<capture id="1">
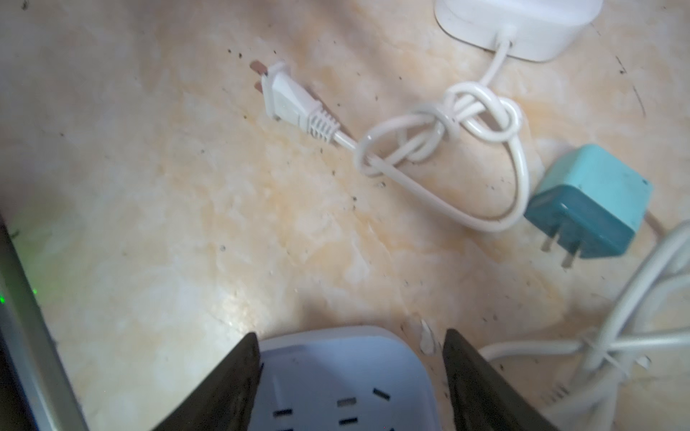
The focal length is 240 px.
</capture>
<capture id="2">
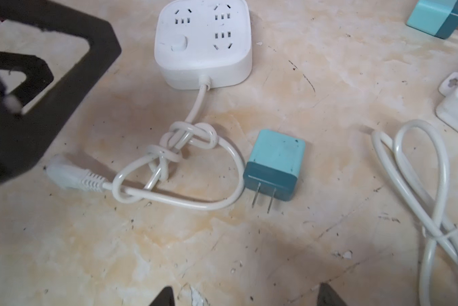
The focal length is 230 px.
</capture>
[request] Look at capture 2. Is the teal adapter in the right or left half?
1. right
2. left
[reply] 1.
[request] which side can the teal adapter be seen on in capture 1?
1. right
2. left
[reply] 1.
